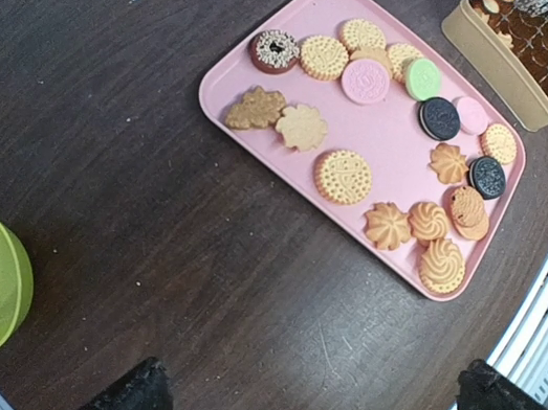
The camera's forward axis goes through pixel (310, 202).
Q: Suppose the fingertips of the gripper sit at the origin. Along the camera axes, x right, y down, z forward, where is the pink sandwich disc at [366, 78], in cm?
A: (5.0, -16.8, 22.0)
